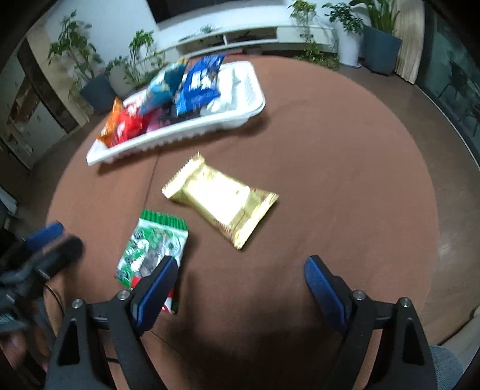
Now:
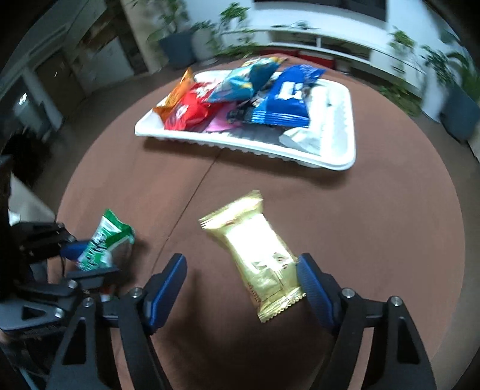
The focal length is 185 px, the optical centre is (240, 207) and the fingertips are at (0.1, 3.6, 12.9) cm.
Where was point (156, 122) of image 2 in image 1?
[103, 148]
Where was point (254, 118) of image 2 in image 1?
[178, 110]
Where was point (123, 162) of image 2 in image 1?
[84, 193]
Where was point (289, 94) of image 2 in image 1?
[198, 80]
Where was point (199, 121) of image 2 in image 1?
[137, 133]
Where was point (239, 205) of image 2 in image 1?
[188, 167]
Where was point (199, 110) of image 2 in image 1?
[134, 124]
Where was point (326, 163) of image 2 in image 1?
[243, 114]
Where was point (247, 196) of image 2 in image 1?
[192, 159]
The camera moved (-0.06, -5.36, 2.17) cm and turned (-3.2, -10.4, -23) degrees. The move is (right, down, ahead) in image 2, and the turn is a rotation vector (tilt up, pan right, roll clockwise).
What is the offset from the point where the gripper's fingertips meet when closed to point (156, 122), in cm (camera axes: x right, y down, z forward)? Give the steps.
Match in image 1: (103, 148)
Lens distortion: too large to triangulate
Depth by eye: about 22.9 cm
Right of the camera: about -12.3 cm
Down from the camera: about -12.5 cm
Offset = (right, down, depth) - fingertips = (-12.3, -12.5, 22.9) - (0.1, 3.6, 12.9) = (-12.4, -16.1, 10.0) cm
Would the fingertips close on that exact spot? no
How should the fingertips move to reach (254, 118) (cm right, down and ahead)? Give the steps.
Match in image 1: (178, 110)
Lens distortion: too large to triangulate
Depth by eye: about 18.0 cm
Right of the camera: about 1.5 cm
Down from the camera: about -9.5 cm
Offset = (right, down, depth) - fingertips = (1.5, -9.5, 18.0) - (0.1, 3.6, 12.9) = (1.4, -13.1, 5.1) cm
Would the fingertips close on that exact spot? no
